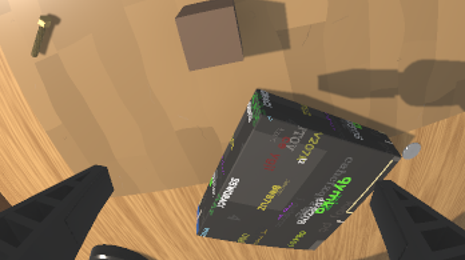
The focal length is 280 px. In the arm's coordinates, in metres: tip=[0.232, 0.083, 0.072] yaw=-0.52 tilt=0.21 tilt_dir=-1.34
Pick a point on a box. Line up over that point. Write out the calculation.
Box: at (291, 175)
Where the gripper would land: (230, 57)
Gap right in the picture ≈ 0.041 m
Gap up in the picture ≈ -0.079 m
Picture right, in the arm's axes = (cos(yaw), sin(yaw)) = (cos(-0.52), sin(-0.52)) = (0.868, -0.497)
Picture up, in the arm's axes = (-sin(yaw), cos(yaw)) = (0.497, 0.868)
Move = gap right × picture right + gap up × picture up = 0.041 × (0.868, -0.497) + (-0.079) × (0.497, 0.868) = (-0.004, -0.089) m
New position = tip + move = (0.232, 0.083) + (-0.004, -0.089) = (0.228, -0.006) m
Length of the move = √((-0.004)² + (-0.089)²) = 0.089 m
Lined up before moving (within 0.02 m)? 0.089 ≥ 0.02, so no
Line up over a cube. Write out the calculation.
Cube: at (210, 34)
Where the gripper would land: (230, 57)
Gap right in the picture ≈ -0.010 m
Gap up in the picture ≈ 0.028 m
Picture right, in the arm's axes = (cos(yaw), sin(yaw)) = (cos(-0.52), sin(-0.52)) = (0.868, -0.497)
Picture up, in the arm's axes = (-sin(yaw), cos(yaw)) = (0.497, 0.868)
Move = gap right × picture right + gap up × picture up = -0.010 × (0.868, -0.497) + 0.028 × (0.497, 0.868) = (0.005, 0.029) m
New position = tip + move = (0.232, 0.083) + (0.005, 0.029) = (0.237, 0.112) m
Length of the move = √(0.005² + 0.029²) = 0.029 m
Lined up before moving (within 0.02 m)? 0.029 ≥ 0.02, so no
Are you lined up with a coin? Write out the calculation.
Coin: at (410, 151)
Where the gripper would land: (230, 57)
Gap right in the picture ≈ 0.174 m
Gap up in the picture ≈ -0.103 m
Picture right, in the arm's axes = (cos(yaw), sin(yaw)) = (cos(-0.52), sin(-0.52)) = (0.868, -0.497)
Picture up, in the arm's axes = (-sin(yaw), cos(yaw)) = (0.497, 0.868)
Move = gap right × picture right + gap up × picture up = 0.174 × (0.868, -0.497) + (-0.103) × (0.497, 0.868) = (0.100, -0.176) m
New position = tip + move = (0.232, 0.083) + (0.100, -0.176) = (0.332, -0.093) m
Length of the move = √(0.100² + (-0.176)²) = 0.202 m
Lined up (within 0.02 m)? 0.202 ≥ 0.02, so no
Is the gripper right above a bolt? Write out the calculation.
Bolt: at (42, 32)
Where the gripper would land: (230, 57)
Gap right in the picture ≈ -0.135 m
Gap up in the picture ≈ 0.031 m
Picture right, in the arm's axes = (cos(yaw), sin(yaw)) = (cos(-0.52), sin(-0.52)) = (0.868, -0.497)
Picture up, in the arm's axes = (-sin(yaw), cos(yaw)) = (0.497, 0.868)
Move = gap right × picture right + gap up × picture up = -0.135 × (0.868, -0.497) + 0.031 × (0.497, 0.868) = (-0.102, 0.094) m
New position = tip + move = (0.232, 0.083) + (-0.102, 0.094) = (0.130, 0.177) m
Length of the move = √((-0.102)² + 0.094²) = 0.139 m
Lined up (within 0.02 m)? 0.139 ≥ 0.02, so no
